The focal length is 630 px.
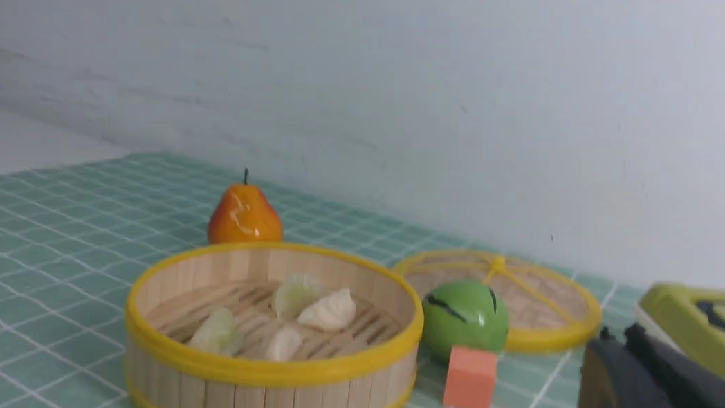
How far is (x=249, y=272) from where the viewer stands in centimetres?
57.8

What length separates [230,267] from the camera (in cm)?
56.8

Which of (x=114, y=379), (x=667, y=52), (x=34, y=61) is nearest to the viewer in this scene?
(x=114, y=379)

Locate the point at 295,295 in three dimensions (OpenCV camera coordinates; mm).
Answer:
(-59, 81, 549)

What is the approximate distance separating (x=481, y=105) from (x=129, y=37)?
678 millimetres

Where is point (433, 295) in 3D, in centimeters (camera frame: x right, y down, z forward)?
(6.1, 7.9, 53.9)

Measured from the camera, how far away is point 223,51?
3.425ft

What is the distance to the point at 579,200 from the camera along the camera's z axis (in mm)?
785

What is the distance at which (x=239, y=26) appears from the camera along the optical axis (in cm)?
101.4

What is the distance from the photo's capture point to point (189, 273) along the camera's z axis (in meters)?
0.538

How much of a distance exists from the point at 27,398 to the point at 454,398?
31.4 cm

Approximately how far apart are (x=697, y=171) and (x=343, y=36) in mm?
500

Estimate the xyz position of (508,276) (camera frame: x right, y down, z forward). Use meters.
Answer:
(0.151, 0.076, 0.646)

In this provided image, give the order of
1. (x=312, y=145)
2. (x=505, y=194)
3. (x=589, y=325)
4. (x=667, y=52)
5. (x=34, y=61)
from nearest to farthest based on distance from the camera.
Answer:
(x=589, y=325), (x=667, y=52), (x=505, y=194), (x=312, y=145), (x=34, y=61)

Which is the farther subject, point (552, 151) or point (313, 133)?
point (313, 133)

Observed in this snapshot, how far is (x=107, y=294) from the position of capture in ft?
2.039

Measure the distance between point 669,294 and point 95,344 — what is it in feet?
1.582

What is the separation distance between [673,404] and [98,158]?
1.162 m

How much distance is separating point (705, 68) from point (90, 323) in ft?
2.212

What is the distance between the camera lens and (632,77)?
72.2cm

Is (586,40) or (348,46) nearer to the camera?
(586,40)

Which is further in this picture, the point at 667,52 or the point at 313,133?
the point at 313,133

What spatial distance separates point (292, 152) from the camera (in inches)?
40.12
